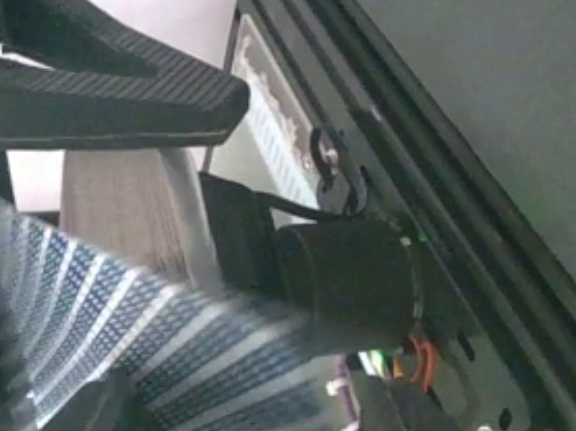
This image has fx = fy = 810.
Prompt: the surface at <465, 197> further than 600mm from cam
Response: Nope.

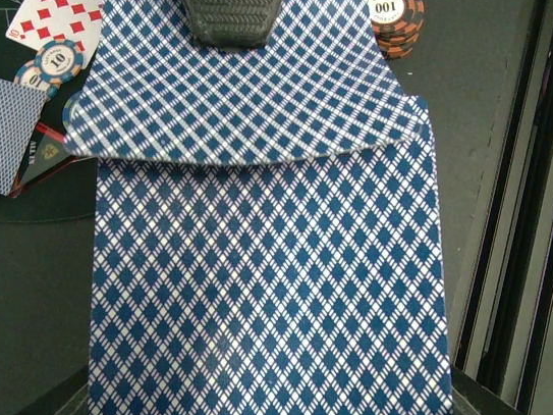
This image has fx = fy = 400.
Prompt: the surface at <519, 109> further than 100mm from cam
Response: Yep.

